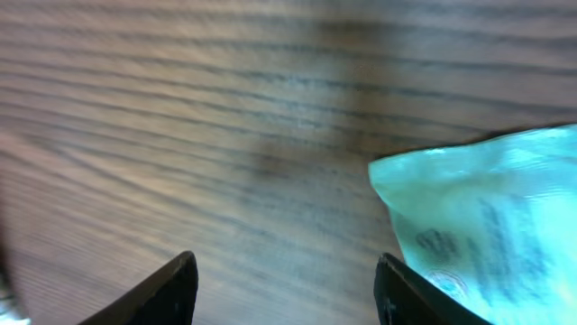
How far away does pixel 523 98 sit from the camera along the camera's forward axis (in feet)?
0.303

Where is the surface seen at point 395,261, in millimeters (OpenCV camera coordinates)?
(32, 29, 84)

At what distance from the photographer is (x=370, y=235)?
117 millimetres

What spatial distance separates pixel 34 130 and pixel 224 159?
0.316 feet

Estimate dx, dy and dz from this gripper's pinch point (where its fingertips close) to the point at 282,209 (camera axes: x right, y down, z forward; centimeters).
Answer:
(-0.1, -1.5, 2.7)

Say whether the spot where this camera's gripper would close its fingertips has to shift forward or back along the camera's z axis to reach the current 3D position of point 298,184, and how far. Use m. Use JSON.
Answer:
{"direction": "forward", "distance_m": 0.022}

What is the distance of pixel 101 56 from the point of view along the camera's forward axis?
0.389 ft

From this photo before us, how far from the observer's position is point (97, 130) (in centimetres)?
13.0

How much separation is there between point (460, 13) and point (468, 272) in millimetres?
93

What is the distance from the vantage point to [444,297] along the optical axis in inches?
2.54

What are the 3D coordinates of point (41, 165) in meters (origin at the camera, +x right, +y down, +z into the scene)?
(-0.120, 0.002, 0.142)

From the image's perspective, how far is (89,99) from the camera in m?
0.126

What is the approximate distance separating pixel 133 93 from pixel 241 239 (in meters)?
0.077

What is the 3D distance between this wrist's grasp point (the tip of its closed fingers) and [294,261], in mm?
35

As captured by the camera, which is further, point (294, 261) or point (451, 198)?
point (294, 261)

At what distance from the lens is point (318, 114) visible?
0.352 feet

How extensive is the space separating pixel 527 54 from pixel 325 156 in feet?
0.231

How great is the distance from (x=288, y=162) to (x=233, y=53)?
1.79 inches

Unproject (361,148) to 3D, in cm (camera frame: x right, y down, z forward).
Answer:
(2.8, -0.5, 10.8)

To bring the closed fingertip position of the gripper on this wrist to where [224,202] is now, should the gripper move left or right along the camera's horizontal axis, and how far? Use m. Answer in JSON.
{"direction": "left", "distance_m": 0.027}

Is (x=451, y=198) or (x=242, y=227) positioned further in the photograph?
(x=242, y=227)

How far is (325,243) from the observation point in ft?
0.401

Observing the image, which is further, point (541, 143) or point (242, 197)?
point (242, 197)

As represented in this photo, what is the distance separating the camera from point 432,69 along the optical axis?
3.75 inches

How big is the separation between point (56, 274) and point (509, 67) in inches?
9.15
